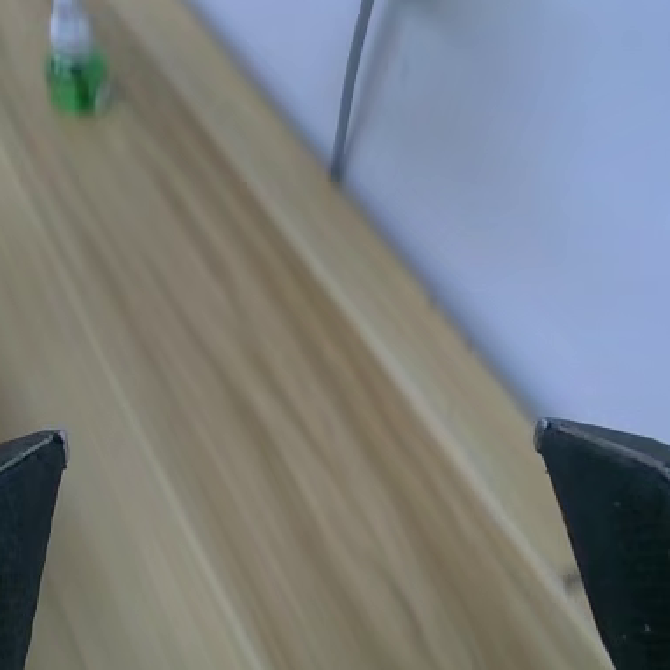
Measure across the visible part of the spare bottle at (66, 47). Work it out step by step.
Physical span ≈ 3.4 cm
Opposite edges: (49, 47), (97, 47)
Span in the image = 97 - 49 = 48 px
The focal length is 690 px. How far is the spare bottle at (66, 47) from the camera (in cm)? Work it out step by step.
Depth = focal length * physical span / span in the image = 690 * 3.4 / 48 = 48.9 cm
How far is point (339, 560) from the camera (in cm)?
35.5
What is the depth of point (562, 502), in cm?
9.8
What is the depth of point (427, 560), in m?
0.36
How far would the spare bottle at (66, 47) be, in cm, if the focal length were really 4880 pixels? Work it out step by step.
Depth = focal length * physical span / span in the image = 4880 * 3.4 / 48 = 345.7 cm
